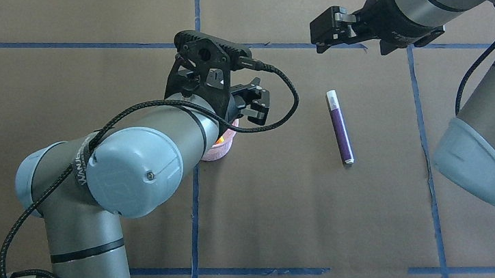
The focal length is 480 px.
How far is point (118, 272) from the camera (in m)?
0.48
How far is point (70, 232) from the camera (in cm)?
46.7
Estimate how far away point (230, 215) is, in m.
0.79
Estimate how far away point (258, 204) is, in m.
0.79
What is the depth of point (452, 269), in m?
0.76
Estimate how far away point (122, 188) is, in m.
0.41
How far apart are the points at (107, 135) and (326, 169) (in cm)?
47.5
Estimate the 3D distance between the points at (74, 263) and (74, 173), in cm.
8.8
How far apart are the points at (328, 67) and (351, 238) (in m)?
0.31
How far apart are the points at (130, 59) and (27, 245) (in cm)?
36.3
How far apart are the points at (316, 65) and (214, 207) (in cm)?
32.5
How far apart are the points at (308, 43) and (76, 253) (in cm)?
59.9
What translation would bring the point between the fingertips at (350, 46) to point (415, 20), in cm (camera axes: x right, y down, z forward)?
0.9, -0.4, -18.4
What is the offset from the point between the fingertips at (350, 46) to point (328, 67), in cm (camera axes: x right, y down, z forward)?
2.9, 1.2, 23.2
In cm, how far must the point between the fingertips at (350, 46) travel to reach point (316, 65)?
23.7
